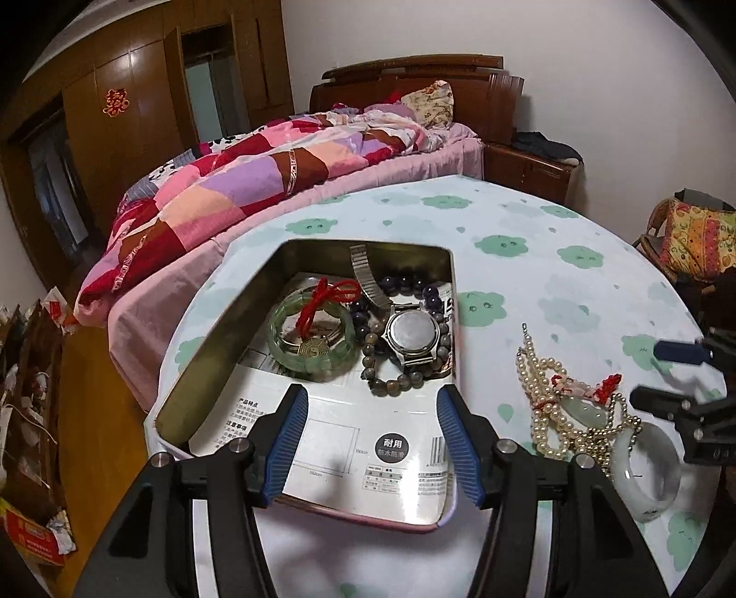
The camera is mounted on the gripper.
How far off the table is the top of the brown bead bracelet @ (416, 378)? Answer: Its top is 1.6 centimetres up.
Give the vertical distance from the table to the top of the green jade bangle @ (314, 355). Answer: It reaches 2.1 centimetres.
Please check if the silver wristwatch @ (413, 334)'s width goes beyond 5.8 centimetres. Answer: No.
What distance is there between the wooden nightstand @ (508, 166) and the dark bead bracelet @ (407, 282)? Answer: roughly 150.4 centimetres
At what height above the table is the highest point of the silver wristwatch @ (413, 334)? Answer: It reaches 2.3 centimetres.
